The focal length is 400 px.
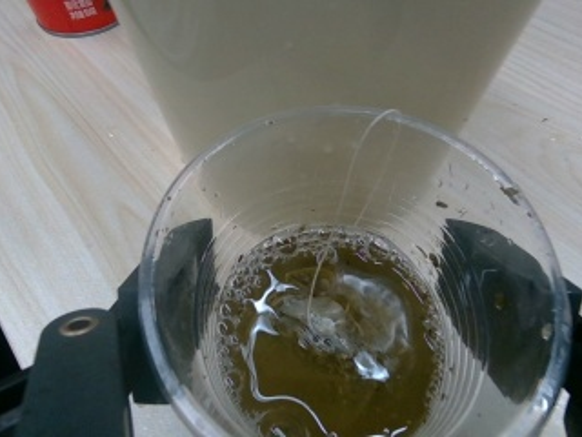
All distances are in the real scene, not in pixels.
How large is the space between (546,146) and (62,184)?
25.5 centimetres

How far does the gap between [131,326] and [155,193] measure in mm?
134

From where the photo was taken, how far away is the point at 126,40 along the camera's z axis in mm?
267

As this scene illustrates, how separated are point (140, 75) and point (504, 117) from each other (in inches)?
8.65

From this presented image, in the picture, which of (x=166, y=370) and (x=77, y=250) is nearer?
(x=166, y=370)

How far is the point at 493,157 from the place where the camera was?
0.207 metres

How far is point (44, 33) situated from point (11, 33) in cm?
2.3

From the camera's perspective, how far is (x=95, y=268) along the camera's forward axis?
0.572ft

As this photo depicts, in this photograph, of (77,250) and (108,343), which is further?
(77,250)

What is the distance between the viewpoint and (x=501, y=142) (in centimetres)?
21.3

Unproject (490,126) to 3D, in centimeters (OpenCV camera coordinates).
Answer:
(11.2, -5.2, 22.0)

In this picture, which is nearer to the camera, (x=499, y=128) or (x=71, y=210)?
(x=71, y=210)

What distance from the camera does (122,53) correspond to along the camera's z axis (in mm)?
260

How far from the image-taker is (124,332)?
0.228 feet

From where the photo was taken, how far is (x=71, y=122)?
22.5cm

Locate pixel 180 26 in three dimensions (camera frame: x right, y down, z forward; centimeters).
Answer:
(-3.0, -5.3, 10.8)

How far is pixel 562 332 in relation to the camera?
0.228ft
